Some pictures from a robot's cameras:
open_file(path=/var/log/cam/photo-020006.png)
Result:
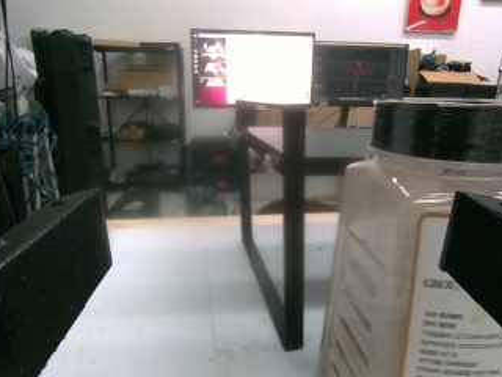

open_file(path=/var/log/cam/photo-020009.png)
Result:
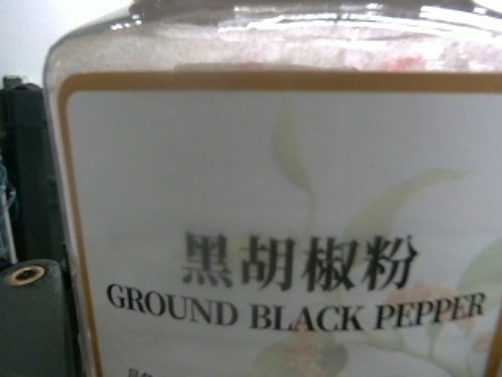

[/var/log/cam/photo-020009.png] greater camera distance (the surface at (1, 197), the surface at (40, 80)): surface at (40, 80)
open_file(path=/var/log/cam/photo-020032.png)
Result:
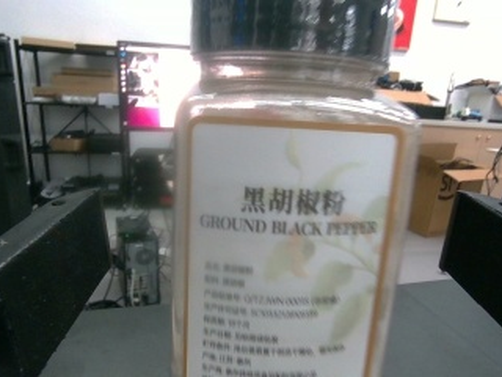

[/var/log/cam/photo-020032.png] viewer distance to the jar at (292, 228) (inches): 3.5
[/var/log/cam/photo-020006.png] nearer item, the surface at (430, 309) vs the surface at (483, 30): surface at (430, 309)
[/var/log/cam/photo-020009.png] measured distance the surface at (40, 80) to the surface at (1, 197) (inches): 52.6
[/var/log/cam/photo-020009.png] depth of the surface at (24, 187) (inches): 77.0
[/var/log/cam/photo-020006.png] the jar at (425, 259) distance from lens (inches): 4.9
